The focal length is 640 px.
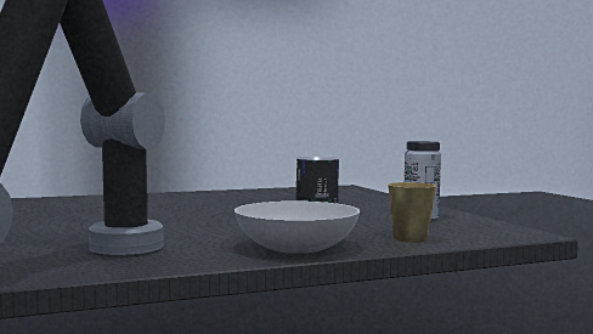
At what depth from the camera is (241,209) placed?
2.970 feet

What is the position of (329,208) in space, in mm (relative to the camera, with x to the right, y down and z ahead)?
(50, 62, 947)

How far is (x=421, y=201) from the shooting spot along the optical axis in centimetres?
91.2

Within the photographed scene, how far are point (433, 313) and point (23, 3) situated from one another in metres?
2.297

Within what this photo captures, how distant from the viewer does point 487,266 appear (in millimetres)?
894

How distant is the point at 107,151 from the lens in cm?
83.2

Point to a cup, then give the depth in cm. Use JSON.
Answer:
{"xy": [411, 210], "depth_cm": 91.5}

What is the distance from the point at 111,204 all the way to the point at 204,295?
18.9 cm

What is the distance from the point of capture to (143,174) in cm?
85.0

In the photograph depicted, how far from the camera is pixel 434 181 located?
1091 mm

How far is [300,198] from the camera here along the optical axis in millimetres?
1102

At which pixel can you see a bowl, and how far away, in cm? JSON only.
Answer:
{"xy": [297, 231], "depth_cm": 80.2}

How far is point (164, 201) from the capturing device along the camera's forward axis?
1.331 m

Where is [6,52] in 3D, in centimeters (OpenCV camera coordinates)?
(-29.0, -11.4, 66.0)

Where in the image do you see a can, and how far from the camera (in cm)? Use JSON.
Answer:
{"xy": [317, 177], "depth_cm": 108.5}

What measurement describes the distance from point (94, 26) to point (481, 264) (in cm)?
59.2
